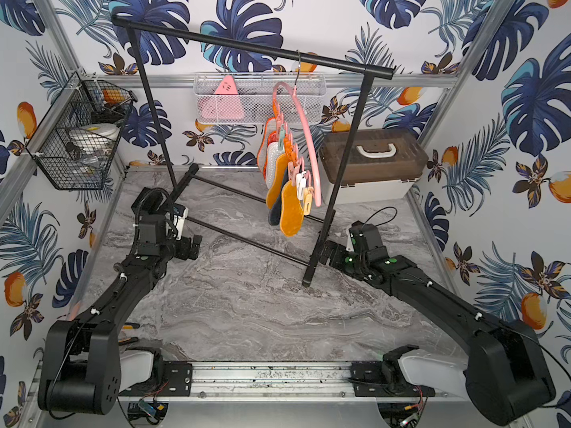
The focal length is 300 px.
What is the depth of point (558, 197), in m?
0.644
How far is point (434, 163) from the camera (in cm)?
109.4
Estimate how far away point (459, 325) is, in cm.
46.8
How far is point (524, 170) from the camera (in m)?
0.727
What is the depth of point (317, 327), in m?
0.851
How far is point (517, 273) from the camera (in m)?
0.746
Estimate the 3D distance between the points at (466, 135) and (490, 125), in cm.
7.2
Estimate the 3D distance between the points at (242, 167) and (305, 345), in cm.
74.4
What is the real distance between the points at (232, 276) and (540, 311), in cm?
76.4
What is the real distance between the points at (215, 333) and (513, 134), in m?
0.944
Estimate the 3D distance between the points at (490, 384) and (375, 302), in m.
0.479
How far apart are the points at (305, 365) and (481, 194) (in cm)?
70.0
